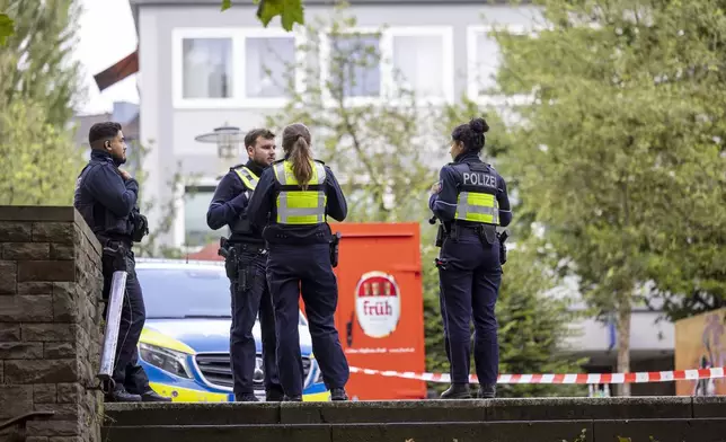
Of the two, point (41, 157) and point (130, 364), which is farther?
point (41, 157)

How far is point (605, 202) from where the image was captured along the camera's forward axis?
24656 millimetres

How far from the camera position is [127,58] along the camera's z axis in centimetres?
4731

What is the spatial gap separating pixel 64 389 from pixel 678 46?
15.3 m

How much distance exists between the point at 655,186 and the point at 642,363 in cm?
1588

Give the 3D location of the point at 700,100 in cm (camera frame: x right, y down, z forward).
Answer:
(449, -160, 2270)

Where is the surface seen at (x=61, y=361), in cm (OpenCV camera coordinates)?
(-166, 77, 942)

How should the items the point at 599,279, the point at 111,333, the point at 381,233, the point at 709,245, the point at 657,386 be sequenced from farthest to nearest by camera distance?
1. the point at 657,386
2. the point at 599,279
3. the point at 709,245
4. the point at 381,233
5. the point at 111,333

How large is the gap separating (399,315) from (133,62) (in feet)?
95.9

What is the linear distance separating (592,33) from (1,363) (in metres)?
16.7

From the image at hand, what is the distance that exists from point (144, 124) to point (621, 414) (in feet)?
94.7

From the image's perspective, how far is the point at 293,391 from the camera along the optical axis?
37.7ft

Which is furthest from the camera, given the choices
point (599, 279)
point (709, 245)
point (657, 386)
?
point (657, 386)

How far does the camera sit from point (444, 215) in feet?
39.4

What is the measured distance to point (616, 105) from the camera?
23.4m

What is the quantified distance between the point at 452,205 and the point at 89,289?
9.60 feet

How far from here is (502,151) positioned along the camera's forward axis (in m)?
31.9

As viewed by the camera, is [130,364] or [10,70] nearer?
[130,364]

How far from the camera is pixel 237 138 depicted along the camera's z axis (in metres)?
23.3

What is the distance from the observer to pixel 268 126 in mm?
32562

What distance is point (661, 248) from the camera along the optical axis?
950 inches

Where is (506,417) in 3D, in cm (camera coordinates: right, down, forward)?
(90, 123, 1072)

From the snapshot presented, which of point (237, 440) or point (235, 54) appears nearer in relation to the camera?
point (237, 440)
